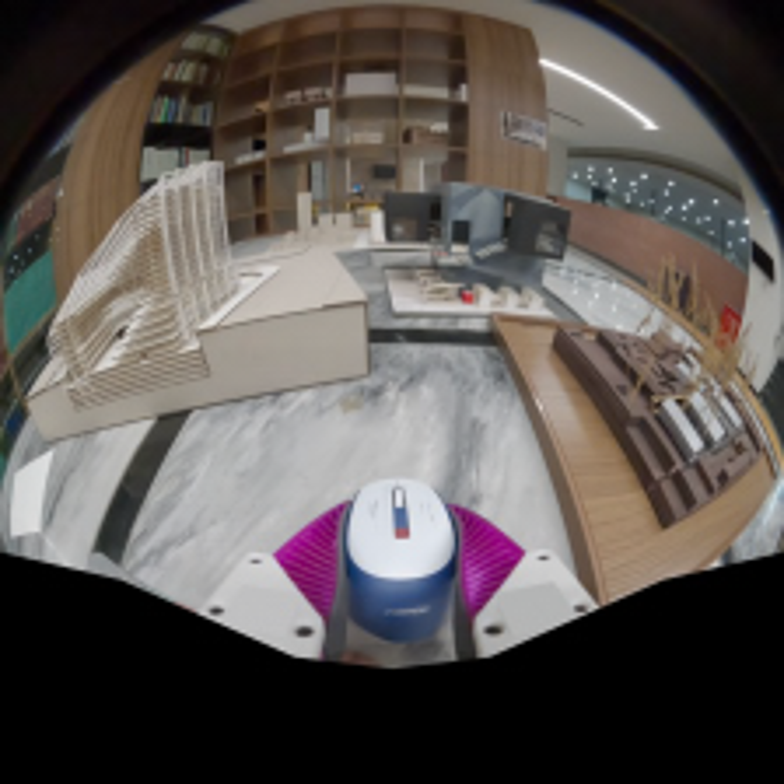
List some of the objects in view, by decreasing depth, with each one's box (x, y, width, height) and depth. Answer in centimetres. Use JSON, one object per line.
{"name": "white architectural model", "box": [416, 270, 46, 31], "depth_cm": 49.5}
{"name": "black display panel", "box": [385, 192, 56, 50], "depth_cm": 48.5}
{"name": "black display panel", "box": [504, 196, 66, 63], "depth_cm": 38.0}

